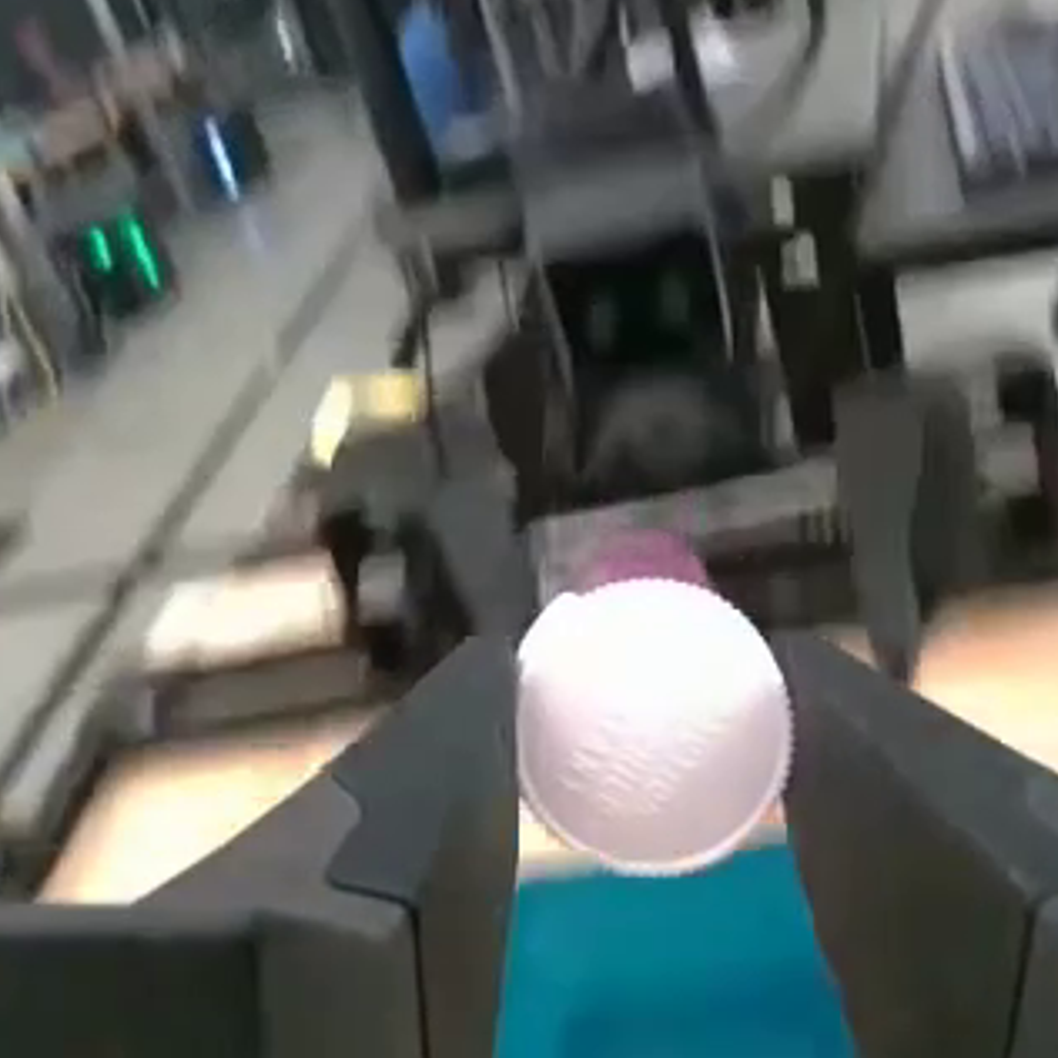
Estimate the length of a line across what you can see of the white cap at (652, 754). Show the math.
Real size ~ 2.8 cm
Endpoints: (652, 580), (652, 875)
Apparent size = 875 - 580 = 295 px
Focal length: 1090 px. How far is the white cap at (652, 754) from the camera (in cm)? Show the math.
Distance from the camera = focal length * real size / apparent size = 1090 * 2.8 / 295 = 10.3 cm
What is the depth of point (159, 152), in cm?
498.5
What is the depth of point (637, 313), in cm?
26.6
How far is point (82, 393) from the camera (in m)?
4.170
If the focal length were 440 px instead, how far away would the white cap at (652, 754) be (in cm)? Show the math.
Distance from the camera = focal length * real size / apparent size = 440 * 2.8 / 295 = 4.2 cm
